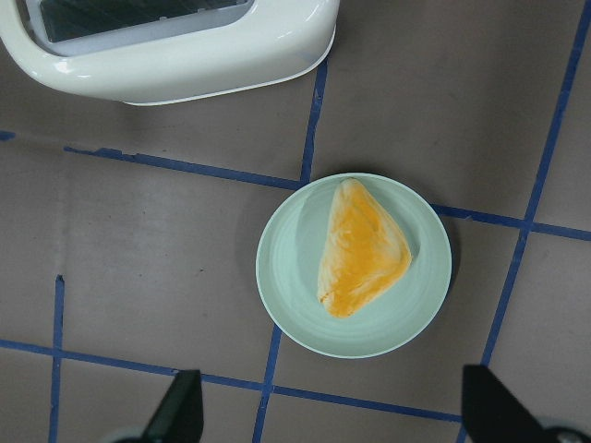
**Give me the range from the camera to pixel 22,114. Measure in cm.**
It's about 43.4 centimetres away.

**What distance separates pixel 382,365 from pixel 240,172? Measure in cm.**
Around 26.8 centimetres, point to point.

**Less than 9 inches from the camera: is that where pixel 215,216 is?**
no

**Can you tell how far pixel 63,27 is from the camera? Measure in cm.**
The depth is 27.1 centimetres.

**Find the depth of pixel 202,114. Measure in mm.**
430 millimetres or so.

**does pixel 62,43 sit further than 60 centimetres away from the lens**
no

